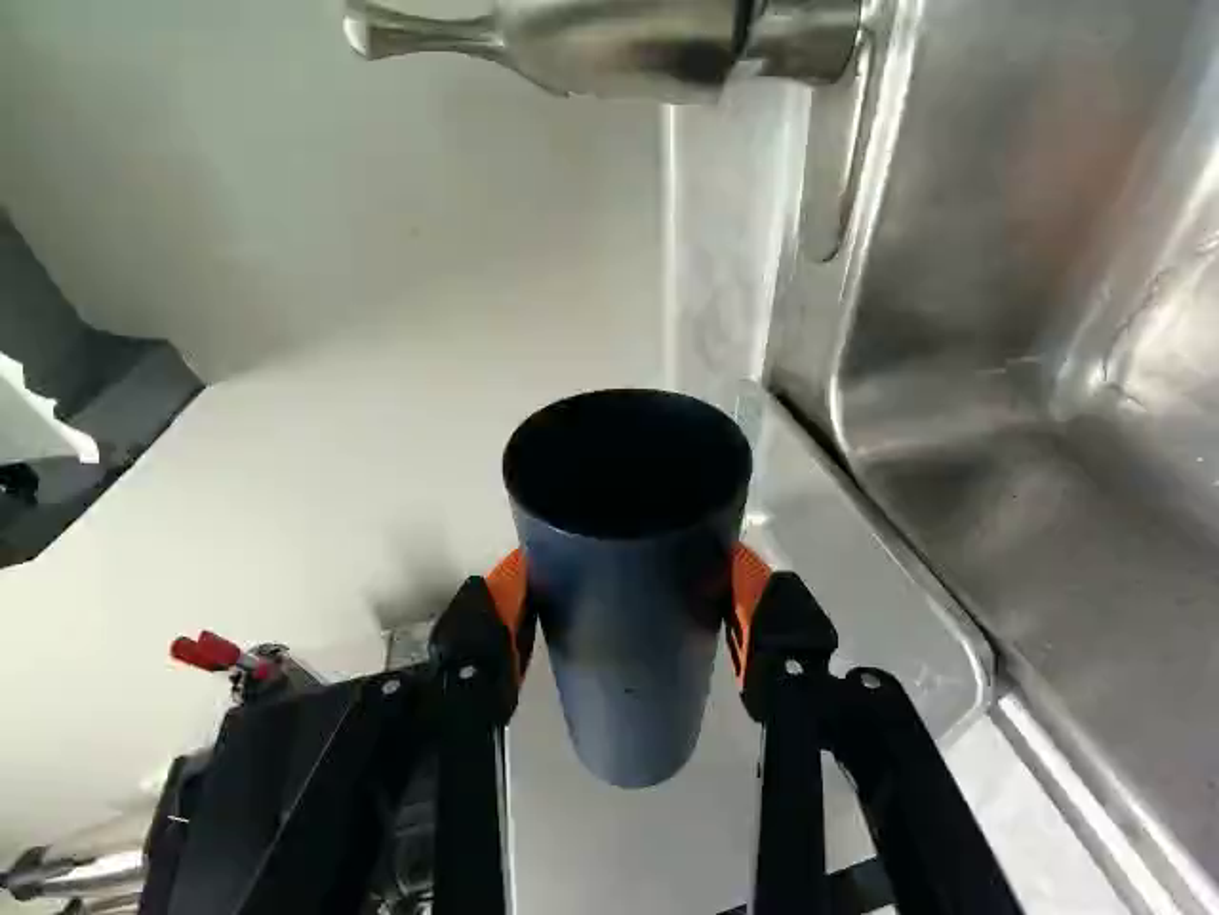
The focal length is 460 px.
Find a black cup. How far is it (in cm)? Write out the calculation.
Pixel: (629, 481)
Endpoints: (612, 392), (686, 760)
Apparent size = sqrt((686 - 612)^2 + (760 - 392)^2) = 375 px
True size: about 15.6 cm
Depth = focal length * true size / apparent size = 460 * 15.6 / 375 = 19.1 cm
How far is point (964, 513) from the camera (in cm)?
31.3
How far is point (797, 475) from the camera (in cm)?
43.6
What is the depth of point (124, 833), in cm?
81.0
